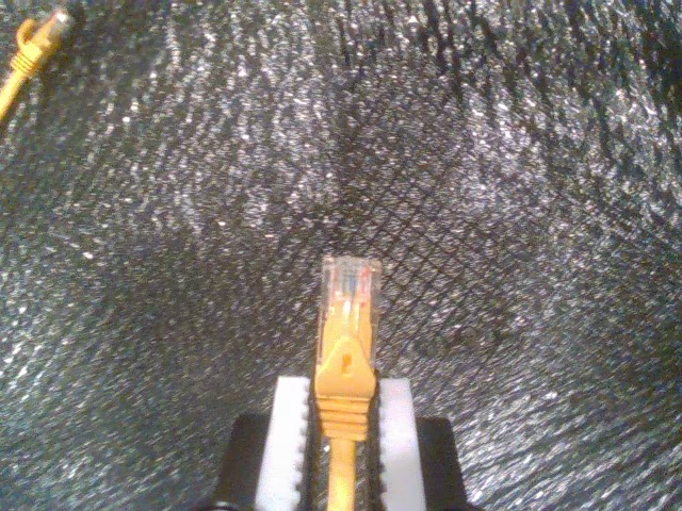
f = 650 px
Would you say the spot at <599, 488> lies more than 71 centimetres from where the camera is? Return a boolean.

False

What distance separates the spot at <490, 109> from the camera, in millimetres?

316 millimetres or so.

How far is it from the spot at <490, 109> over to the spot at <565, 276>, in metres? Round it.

Around 0.09 metres, point to point.

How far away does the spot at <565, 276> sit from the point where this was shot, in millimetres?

About 320 millimetres from the camera.

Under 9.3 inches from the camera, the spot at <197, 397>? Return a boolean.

False

